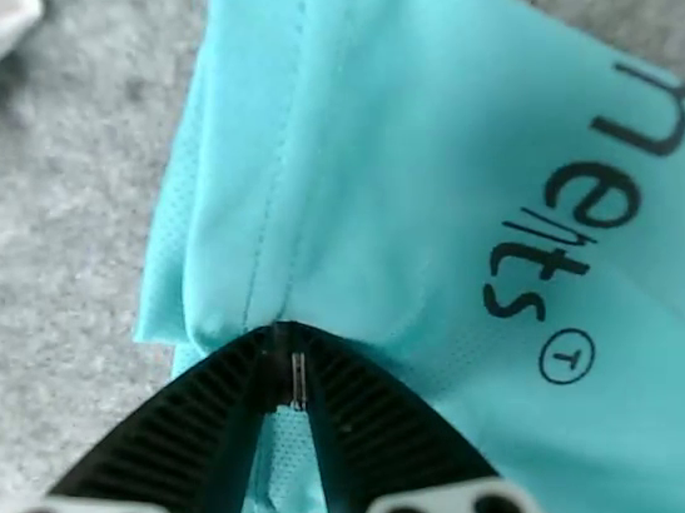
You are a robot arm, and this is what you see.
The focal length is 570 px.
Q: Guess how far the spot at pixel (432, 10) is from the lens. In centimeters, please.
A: 8.8
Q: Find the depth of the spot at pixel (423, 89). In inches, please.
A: 3.7
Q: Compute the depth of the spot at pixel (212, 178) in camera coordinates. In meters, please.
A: 0.098
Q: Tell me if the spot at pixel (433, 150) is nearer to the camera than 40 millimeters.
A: no
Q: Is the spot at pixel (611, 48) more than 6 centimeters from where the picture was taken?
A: yes
